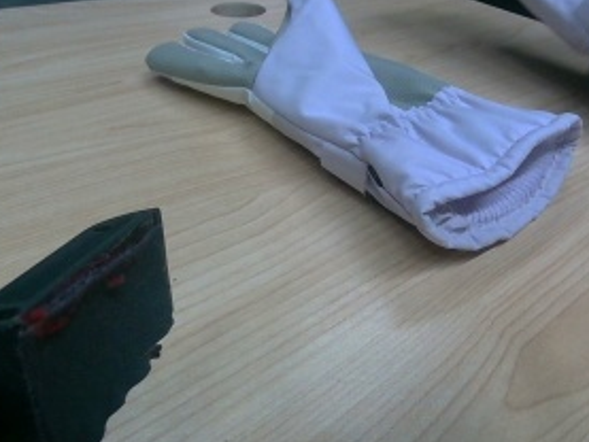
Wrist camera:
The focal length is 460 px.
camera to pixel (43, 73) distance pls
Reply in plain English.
Looking through the camera, pixel (43, 73) is about 12.3 in away.
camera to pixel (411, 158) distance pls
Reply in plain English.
Looking through the camera, pixel (411, 158) is about 7.0 in away.
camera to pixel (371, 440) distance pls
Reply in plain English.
Looking through the camera, pixel (371, 440) is about 4.9 in away.
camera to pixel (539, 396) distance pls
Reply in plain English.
Looking through the camera, pixel (539, 396) is about 5.2 in away.
